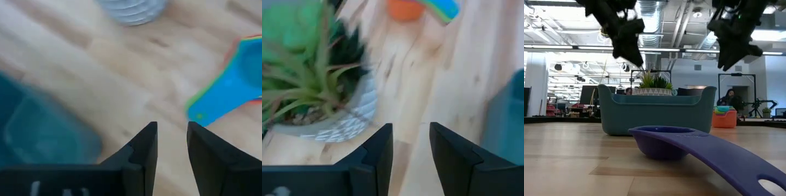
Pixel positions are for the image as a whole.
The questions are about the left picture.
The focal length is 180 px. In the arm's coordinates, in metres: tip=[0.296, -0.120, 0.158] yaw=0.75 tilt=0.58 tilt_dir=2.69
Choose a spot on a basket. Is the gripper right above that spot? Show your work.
Basket: at (28, 125)
Spot straight below the gripper: (188, 131)
Gap right in the picture ≈ -0.284 m
Gap up in the picture ≈ 0.010 m
Picture right, in the arm's axes = (cos(yaw), sin(yaw)) = (cos(0.75), sin(0.75)) = (0.732, 0.682)
Picture up, in the arm's axes = (-sin(yaw), cos(yaw)) = (-0.682, 0.732)
Move = gap right * picture right + gap up * picture up = -0.284 * (0.732, 0.682) + 0.010 * (-0.682, 0.732) = (-0.215, -0.186) m
Goal = tip + move = (0.296, -0.120) + (-0.215, -0.186) = (0.081, -0.306) m
Distance to move = sqrt((-0.215)^2 + (-0.186)^2) = 0.284 m
Lined up (within 0.02 m)? 0.284 >= 0.02, so no
